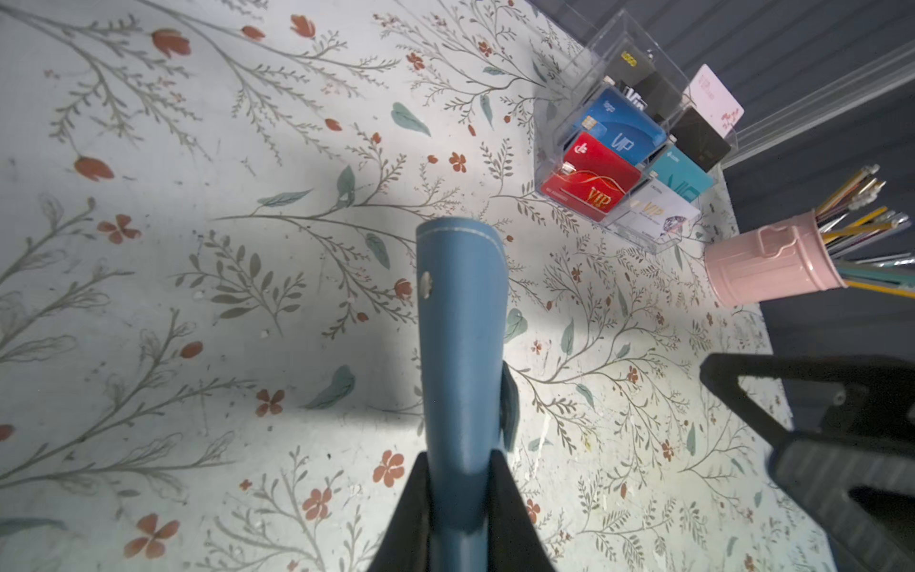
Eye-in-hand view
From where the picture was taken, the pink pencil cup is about forty centimetres away.
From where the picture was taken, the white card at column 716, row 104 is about thirty-one centimetres away.
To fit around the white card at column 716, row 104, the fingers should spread three centimetres.
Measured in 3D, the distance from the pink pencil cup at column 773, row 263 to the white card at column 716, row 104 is twenty-one centimetres.
